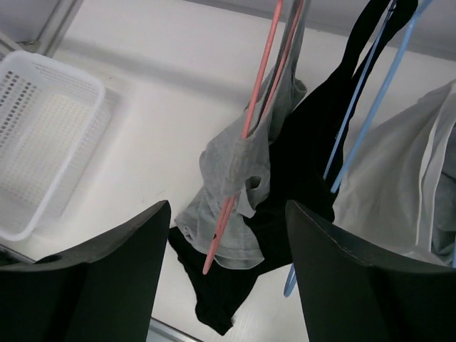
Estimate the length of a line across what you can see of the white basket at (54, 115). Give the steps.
Physical span ~ 33.6 cm
Edges: (55, 60), (55, 219)
Span in pixels = 219 - 60 = 159 px
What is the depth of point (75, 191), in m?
0.62
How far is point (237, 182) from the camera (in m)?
0.23
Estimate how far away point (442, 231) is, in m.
0.42
